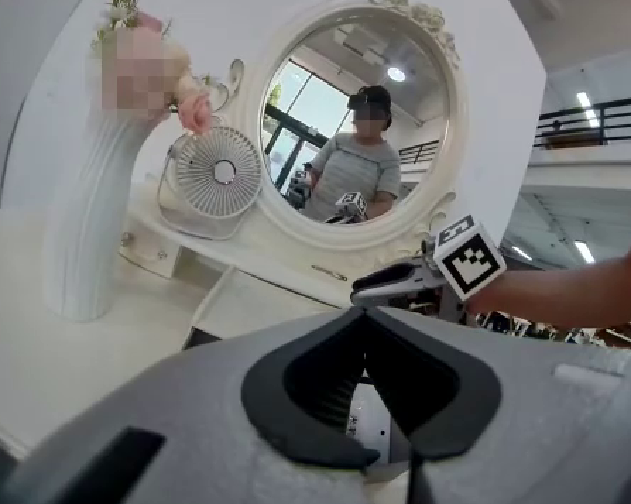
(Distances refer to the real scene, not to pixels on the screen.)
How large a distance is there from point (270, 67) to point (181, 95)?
29.5cm

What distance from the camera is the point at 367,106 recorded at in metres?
0.441

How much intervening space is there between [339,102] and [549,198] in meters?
3.822

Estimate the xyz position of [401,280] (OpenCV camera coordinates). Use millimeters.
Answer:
(111, 40, 268)

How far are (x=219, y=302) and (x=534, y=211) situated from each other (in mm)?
4527

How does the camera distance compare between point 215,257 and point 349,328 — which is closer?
point 349,328

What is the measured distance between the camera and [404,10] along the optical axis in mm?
289

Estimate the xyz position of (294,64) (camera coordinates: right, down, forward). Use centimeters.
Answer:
(-6.9, -41.4, 37.2)

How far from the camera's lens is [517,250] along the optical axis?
3.704 m

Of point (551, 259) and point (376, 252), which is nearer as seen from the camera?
point (376, 252)

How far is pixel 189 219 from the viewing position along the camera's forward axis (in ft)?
1.132

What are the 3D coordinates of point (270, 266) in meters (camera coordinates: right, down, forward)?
(-0.083, 0.027, 0.406)

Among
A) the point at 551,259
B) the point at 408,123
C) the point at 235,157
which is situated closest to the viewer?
the point at 235,157

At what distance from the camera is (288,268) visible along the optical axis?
43.0 cm

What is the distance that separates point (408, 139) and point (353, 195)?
0.219 metres

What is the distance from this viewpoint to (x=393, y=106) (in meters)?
0.442

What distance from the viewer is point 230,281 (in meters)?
0.319

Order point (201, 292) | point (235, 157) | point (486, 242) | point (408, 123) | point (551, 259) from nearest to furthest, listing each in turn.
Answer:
point (486, 242) → point (235, 157) → point (201, 292) → point (408, 123) → point (551, 259)

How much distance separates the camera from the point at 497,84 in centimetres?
39.5

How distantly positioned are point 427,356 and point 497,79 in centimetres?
87.0

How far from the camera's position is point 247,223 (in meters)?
0.454

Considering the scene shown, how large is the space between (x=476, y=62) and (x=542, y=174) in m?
2.755

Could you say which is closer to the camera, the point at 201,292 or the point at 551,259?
the point at 201,292
